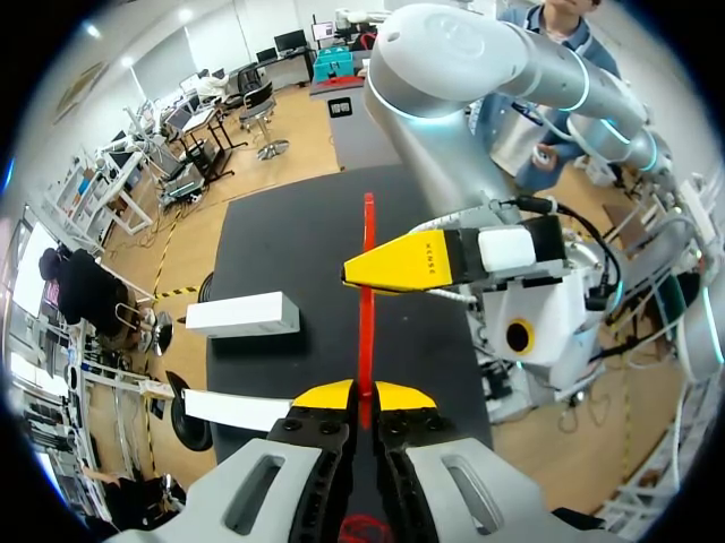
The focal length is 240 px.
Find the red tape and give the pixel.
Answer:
[368, 317]

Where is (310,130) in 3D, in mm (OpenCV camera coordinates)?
(-662, -1739, 2348)

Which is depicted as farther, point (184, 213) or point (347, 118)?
point (184, 213)

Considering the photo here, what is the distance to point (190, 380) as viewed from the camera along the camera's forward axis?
1.254m

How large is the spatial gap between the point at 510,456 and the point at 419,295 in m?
1.251

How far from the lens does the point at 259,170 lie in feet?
6.892

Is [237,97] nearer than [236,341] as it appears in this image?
No

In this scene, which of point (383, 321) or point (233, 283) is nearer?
point (383, 321)

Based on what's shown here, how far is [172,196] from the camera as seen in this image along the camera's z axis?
192.8cm

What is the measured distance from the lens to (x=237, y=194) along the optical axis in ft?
6.500

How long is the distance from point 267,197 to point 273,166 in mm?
1691

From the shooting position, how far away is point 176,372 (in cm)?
127.2

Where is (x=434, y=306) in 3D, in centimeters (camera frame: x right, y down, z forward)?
(15.8, 6.2, 55.5)

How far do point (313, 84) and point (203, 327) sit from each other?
1762 millimetres

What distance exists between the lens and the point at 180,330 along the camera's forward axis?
141.7 cm

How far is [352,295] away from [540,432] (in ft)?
4.747

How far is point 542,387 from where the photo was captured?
82.7cm

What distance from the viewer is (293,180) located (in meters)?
1.966
